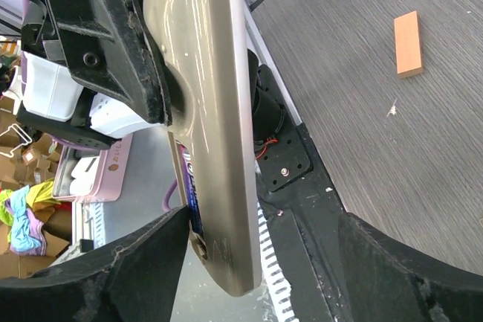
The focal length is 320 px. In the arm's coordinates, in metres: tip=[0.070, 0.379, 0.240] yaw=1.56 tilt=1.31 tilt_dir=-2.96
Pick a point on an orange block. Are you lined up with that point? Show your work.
Orange block: pixel (405, 24)
Where the gripper would land if it went straight down: (262, 215)
Gap right in the picture ≈ 0.054 m
Gap up in the picture ≈ 0.262 m
Picture right, in the arm's axes = (cos(yaw), sin(yaw)) = (cos(1.56), sin(1.56)) = (0.011, 1.000)
Picture up, in the arm's axes = (-sin(yaw), cos(yaw)) = (-1.000, 0.011)
Move = gap right · picture right + gap up · picture up = 0.054 · (0.011, 1.000) + 0.262 · (-1.000, 0.011) = (-0.261, 0.057) m
Goal = tip + move = (0.070, 0.379) + (-0.261, 0.057) = (-0.191, 0.436) m
Length of the move = √((-0.261)² + 0.057²) = 0.267 m
Lined up (within 0.02 m)? 0.267 ≥ 0.02, so no
